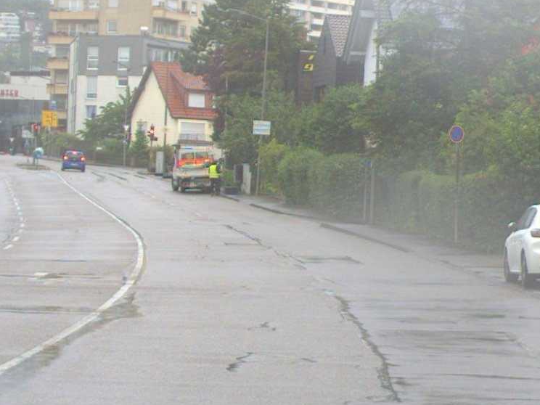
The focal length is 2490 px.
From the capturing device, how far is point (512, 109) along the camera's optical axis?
7467cm

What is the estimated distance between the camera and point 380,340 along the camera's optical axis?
2682 cm

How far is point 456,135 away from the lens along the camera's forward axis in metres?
75.0

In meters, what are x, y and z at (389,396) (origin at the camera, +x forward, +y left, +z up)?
(19.90, -0.96, -1.54)

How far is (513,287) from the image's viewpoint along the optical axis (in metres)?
40.4

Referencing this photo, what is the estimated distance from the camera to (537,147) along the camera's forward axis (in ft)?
197

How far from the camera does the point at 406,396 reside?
65.5 ft

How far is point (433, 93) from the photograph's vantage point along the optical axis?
78.0m

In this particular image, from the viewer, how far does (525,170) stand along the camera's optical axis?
60.2 meters

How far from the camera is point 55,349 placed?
24.2 m

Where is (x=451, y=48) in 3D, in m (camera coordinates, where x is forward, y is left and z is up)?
(78.78, -5.74, 4.86)
